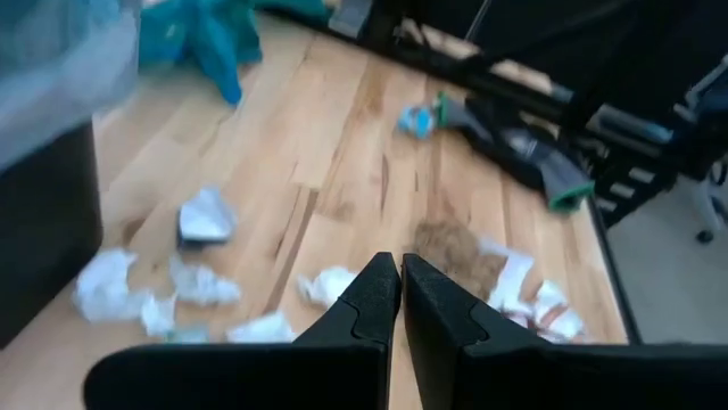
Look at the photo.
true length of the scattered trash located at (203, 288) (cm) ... 5.8
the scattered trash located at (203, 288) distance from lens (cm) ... 27.3
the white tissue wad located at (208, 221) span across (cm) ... 4.2
